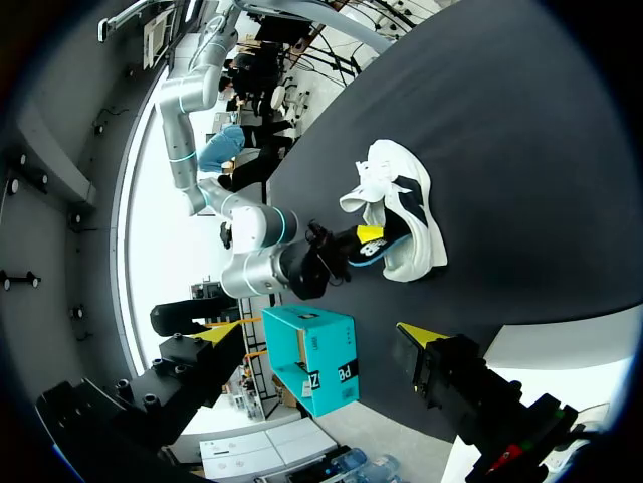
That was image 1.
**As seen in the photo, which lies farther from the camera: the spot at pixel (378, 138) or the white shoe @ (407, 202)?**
the spot at pixel (378, 138)

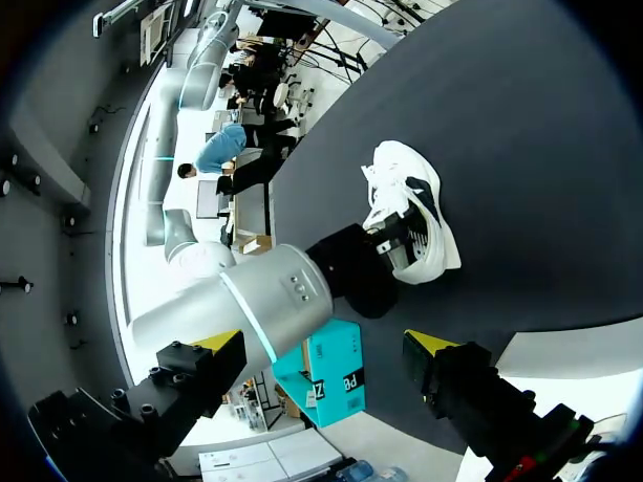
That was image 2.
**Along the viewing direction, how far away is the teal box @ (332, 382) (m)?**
0.48 metres

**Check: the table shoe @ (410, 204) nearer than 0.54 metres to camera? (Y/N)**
Y

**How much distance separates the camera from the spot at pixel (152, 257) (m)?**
2.48 metres

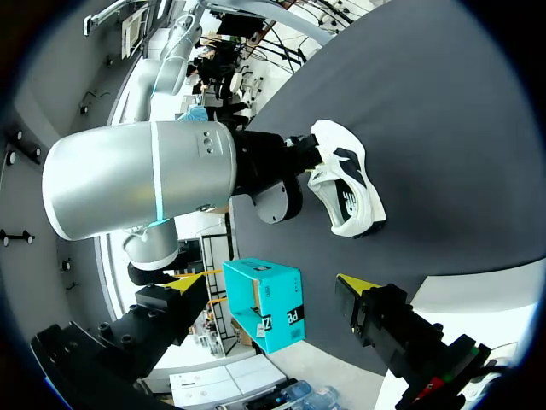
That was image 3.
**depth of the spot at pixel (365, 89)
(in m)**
0.31 metres

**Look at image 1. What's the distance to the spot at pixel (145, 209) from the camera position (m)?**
2.41 metres

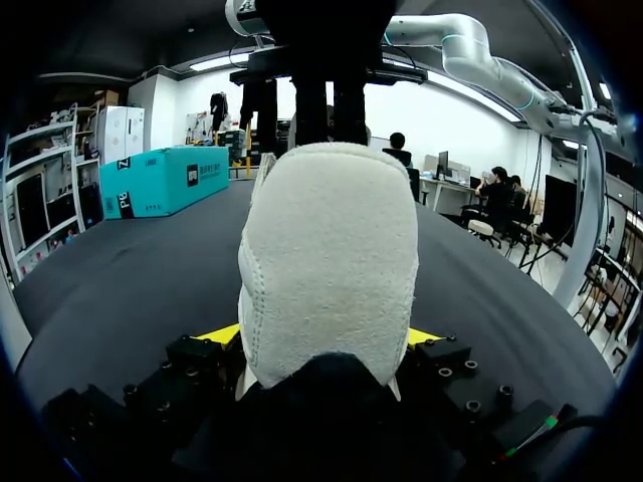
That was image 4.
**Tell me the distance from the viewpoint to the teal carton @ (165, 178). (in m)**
0.36 metres

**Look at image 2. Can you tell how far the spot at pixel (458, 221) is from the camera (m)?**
0.32 metres

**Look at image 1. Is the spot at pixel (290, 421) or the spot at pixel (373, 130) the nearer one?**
the spot at pixel (373, 130)

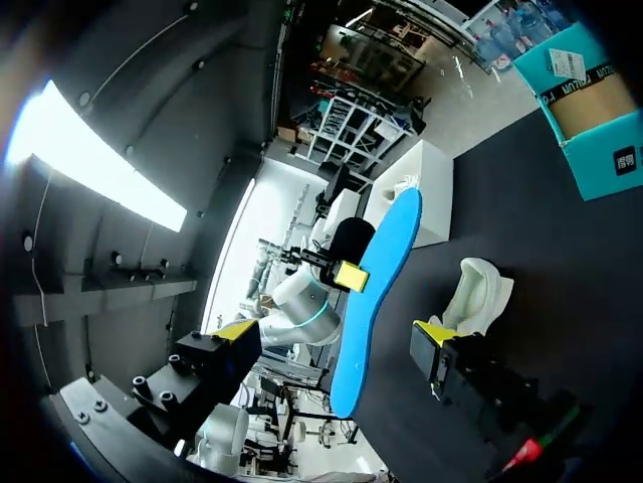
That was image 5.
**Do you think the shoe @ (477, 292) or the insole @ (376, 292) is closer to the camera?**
the insole

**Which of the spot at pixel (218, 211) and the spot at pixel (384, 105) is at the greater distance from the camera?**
the spot at pixel (218, 211)

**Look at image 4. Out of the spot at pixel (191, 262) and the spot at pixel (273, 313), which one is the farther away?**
the spot at pixel (191, 262)

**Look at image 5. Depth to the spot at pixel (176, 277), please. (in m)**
3.32 metres

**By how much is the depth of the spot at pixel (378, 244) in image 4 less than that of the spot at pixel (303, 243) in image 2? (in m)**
0.77 metres

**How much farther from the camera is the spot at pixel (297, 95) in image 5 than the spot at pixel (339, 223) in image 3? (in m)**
2.45 metres

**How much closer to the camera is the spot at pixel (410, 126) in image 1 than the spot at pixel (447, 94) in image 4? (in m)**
2.15 metres

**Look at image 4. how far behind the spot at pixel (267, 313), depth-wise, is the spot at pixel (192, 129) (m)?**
2.62 metres

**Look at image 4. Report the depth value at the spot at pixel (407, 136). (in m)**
2.90 metres

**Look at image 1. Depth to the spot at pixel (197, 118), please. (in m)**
2.99 metres

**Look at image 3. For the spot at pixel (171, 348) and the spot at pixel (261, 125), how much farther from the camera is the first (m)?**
1.60 metres

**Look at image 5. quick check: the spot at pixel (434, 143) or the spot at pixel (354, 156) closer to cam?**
the spot at pixel (434, 143)

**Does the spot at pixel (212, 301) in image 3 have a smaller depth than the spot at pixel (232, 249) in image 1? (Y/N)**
Y

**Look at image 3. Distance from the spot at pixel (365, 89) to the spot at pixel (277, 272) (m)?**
0.58 metres

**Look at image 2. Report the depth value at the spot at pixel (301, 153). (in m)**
0.84 metres

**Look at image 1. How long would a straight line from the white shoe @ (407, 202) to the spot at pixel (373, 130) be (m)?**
0.26 metres

